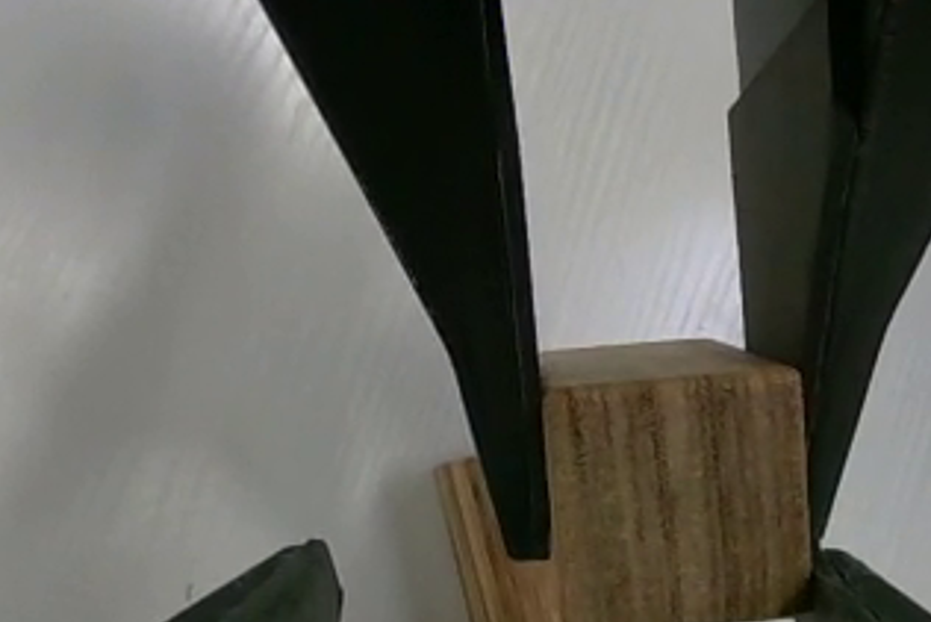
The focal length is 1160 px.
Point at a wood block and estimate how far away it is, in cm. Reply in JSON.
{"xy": [676, 440], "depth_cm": 13.3}
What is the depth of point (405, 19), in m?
0.097
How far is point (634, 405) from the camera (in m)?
0.132
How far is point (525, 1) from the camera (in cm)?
31.2
